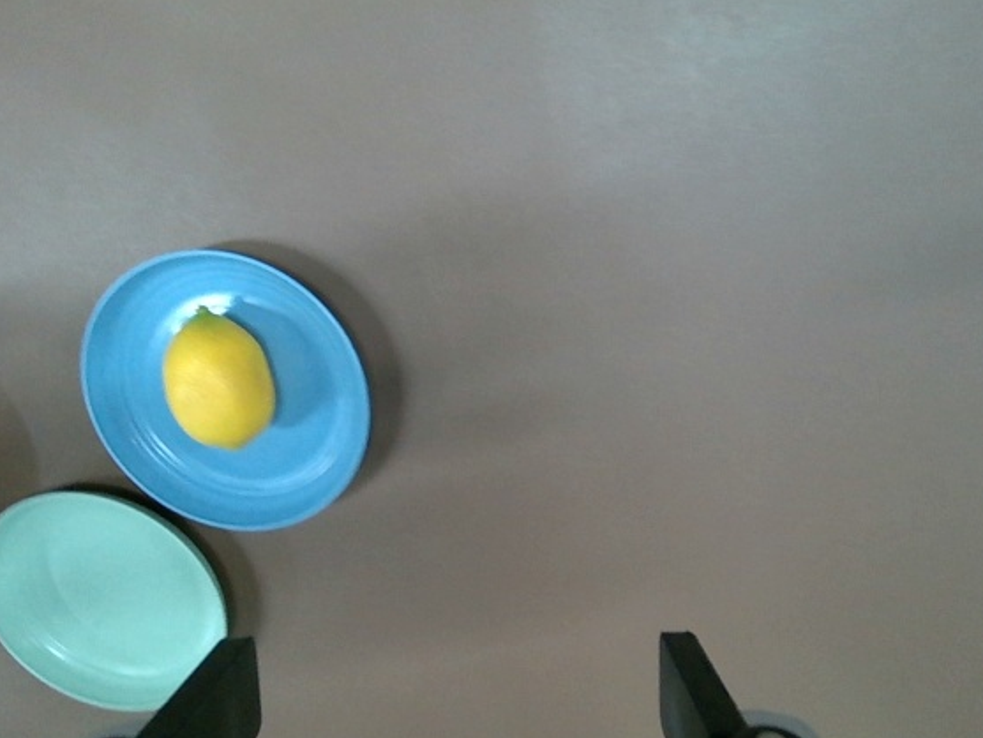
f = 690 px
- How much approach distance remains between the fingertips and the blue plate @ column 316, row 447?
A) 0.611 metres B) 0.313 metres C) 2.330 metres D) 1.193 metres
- B) 0.313 metres
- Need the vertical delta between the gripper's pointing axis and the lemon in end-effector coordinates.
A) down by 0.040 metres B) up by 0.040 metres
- B) up by 0.040 metres
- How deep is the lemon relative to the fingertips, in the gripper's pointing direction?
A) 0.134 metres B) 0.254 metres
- B) 0.254 metres
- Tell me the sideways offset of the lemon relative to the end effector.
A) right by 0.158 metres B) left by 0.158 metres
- B) left by 0.158 metres
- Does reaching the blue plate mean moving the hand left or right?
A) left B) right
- A) left
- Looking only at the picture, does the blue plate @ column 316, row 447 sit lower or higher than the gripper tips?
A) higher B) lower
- A) higher
